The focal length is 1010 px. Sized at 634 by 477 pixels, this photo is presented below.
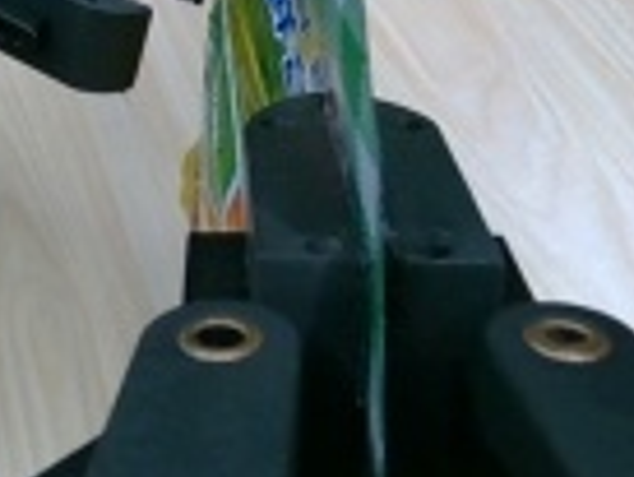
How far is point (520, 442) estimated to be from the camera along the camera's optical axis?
0.221ft

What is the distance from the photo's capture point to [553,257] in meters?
0.32

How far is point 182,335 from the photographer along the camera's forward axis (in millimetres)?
73

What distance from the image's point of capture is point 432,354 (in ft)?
0.27

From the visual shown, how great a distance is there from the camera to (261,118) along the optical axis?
106mm

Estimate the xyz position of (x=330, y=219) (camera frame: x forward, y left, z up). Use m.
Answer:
(0.086, -0.001, 0.002)

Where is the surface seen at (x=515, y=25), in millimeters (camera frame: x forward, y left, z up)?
(383, -75, 82)

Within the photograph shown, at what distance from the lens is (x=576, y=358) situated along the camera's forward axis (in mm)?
72

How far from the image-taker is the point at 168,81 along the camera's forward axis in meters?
0.38

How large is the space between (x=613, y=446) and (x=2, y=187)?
318mm

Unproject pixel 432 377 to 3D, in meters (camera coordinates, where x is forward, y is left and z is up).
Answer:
(0.083, -0.009, -0.011)

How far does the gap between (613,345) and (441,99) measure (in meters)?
0.30

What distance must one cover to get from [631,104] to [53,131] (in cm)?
20.8

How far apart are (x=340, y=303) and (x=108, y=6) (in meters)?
0.13

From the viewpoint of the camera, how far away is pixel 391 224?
0.280 feet

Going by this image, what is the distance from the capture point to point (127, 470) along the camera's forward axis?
5.9cm
